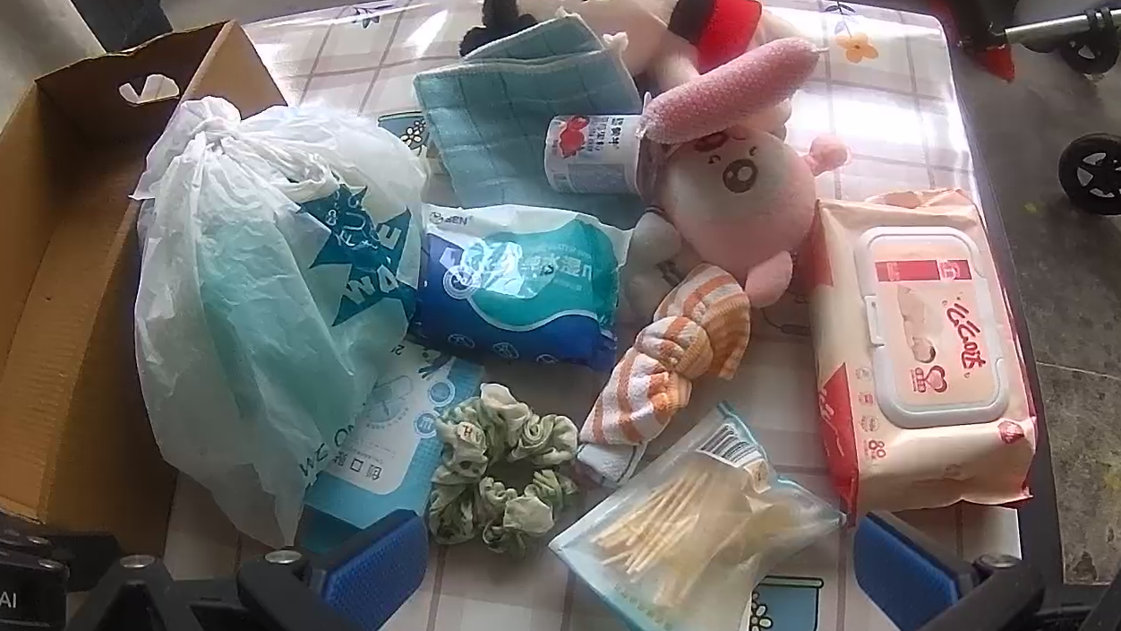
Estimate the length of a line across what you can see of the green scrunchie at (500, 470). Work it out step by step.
Physical span ≈ 7.0 cm
Opposite edges: (439, 464), (572, 474)
Span in pixels = √((572 - 439)² + (474 - 464)²) = 133 px
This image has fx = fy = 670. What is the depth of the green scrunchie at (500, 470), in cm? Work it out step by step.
Distance = focal length · physical span / span in pixels = 670 · 7.0 / 133 = 35.3 cm
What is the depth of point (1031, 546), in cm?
35.2
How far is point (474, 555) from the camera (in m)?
0.345
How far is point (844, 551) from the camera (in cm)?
33.7
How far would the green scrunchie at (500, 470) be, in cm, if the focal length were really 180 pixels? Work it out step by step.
Distance = focal length · physical span / span in pixels = 180 · 7.0 / 133 = 9.5 cm
